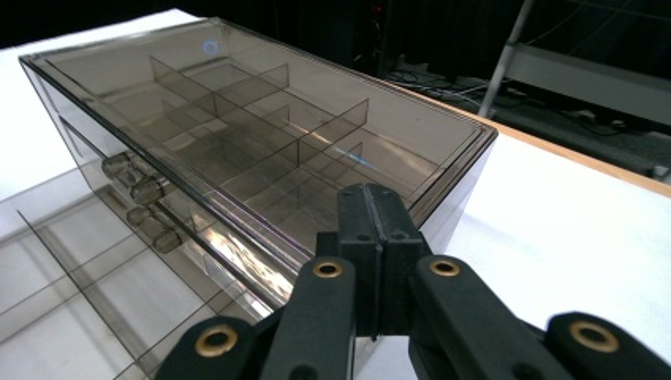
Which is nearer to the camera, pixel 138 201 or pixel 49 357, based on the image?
pixel 138 201

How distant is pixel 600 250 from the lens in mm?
255

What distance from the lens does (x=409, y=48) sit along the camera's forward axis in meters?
1.983

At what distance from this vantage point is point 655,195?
0.310 metres

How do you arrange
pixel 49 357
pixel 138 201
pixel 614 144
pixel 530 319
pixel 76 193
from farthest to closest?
1. pixel 614 144
2. pixel 76 193
3. pixel 530 319
4. pixel 49 357
5. pixel 138 201

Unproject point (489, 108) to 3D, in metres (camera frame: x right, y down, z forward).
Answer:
(0.738, -0.387, 1.635)

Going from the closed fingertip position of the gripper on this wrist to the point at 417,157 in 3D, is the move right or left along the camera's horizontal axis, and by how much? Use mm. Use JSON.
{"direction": "right", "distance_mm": 41}

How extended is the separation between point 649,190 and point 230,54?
0.412 metres

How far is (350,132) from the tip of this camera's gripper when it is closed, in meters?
0.117

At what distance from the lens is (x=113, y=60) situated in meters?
0.221

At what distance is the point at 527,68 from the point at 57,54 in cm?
172.3

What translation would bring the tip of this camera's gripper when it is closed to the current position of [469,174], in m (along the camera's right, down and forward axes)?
(0.053, -0.013, 0.047)

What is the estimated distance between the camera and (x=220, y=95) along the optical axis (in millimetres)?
212

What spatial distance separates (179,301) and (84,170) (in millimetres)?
126

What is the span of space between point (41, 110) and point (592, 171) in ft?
1.787

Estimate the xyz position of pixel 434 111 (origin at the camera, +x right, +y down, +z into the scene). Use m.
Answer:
(0.056, -0.044, 0.195)

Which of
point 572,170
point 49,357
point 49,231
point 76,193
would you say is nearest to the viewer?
point 49,357

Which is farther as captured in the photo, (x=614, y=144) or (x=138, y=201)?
(x=614, y=144)

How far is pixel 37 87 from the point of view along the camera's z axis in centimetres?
20.5

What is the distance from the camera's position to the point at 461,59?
6.195ft

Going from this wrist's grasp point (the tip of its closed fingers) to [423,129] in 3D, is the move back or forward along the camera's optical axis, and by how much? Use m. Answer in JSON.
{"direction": "forward", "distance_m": 0.090}

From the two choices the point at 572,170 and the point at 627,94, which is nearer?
the point at 572,170

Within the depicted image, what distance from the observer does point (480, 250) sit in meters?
0.247

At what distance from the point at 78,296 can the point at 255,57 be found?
19.9 centimetres

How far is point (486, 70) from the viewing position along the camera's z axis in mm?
1867

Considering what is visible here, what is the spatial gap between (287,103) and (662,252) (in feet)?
1.001

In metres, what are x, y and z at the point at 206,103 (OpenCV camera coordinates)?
(-0.080, -0.054, 0.215)
